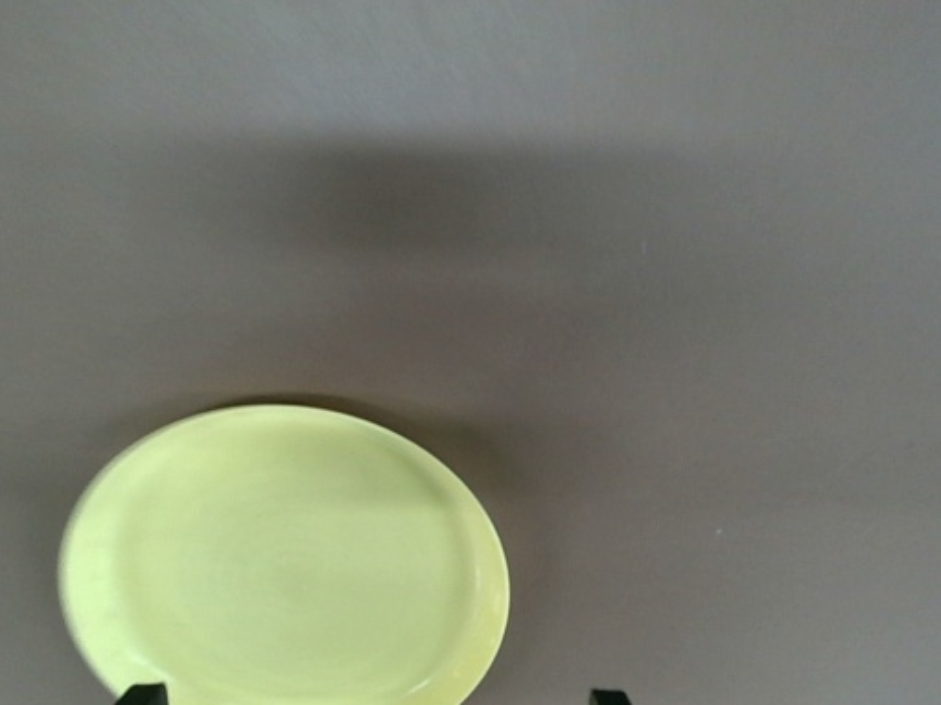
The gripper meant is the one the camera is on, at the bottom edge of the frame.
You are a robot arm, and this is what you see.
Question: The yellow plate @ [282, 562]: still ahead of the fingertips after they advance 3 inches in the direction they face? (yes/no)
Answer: yes

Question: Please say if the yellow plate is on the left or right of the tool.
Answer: left

